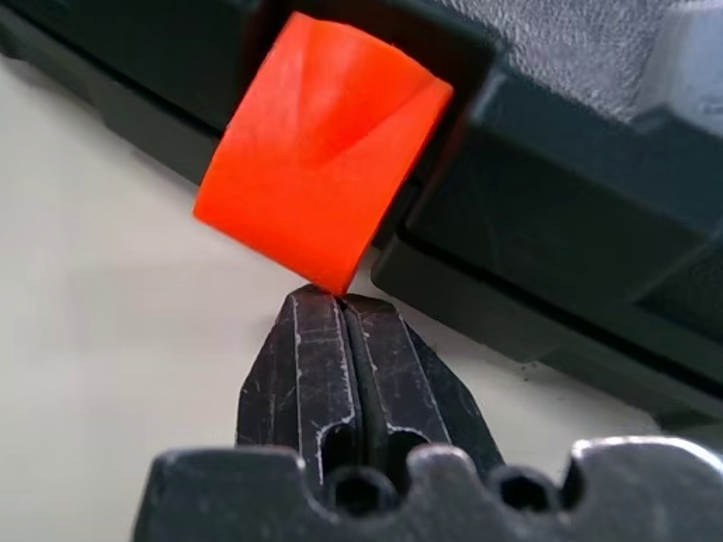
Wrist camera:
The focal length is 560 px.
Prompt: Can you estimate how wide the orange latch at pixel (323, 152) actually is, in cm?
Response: 2.7 centimetres.

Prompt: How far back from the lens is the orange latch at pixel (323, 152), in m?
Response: 0.081 metres.

